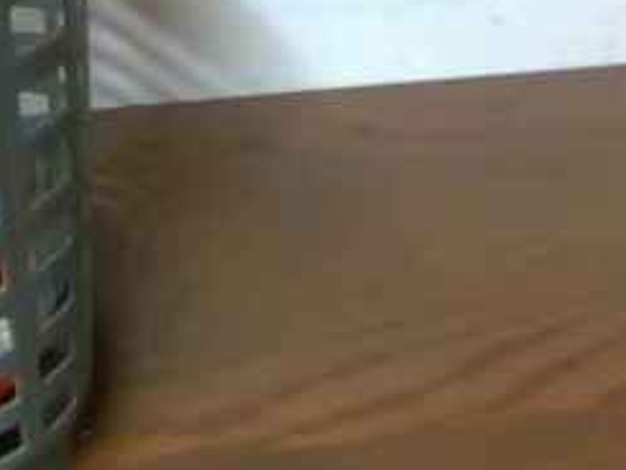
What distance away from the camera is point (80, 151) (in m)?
0.245

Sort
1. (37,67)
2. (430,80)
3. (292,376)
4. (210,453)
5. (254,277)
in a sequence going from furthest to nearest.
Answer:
(430,80)
(254,277)
(292,376)
(210,453)
(37,67)

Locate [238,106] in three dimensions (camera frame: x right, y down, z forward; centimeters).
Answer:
(-5.7, -9.6, 61.3)

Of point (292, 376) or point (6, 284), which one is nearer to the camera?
point (6, 284)

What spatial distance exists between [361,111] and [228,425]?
32.0 centimetres

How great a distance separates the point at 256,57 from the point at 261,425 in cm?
34.2

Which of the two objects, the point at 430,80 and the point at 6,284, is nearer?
the point at 6,284

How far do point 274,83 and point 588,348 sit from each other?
1.075 feet

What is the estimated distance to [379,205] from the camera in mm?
493

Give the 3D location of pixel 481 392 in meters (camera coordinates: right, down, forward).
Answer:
(0.070, 0.066, 0.363)

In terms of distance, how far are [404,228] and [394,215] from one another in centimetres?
1.6

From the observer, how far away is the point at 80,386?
0.965ft

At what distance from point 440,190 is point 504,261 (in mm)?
78

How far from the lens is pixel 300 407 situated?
0.352 meters

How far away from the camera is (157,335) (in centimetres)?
38.8

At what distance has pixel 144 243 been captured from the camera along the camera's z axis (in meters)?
0.454

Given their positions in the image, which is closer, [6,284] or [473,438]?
[6,284]

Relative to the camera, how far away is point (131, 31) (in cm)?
58.0

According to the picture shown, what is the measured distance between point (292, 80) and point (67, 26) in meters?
0.420

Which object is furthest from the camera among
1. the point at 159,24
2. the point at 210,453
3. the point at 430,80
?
the point at 430,80

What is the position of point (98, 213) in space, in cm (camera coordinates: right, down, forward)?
(-12.7, -1.3, 48.0)

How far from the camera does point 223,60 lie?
607 millimetres

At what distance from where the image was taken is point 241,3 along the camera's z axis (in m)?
0.586
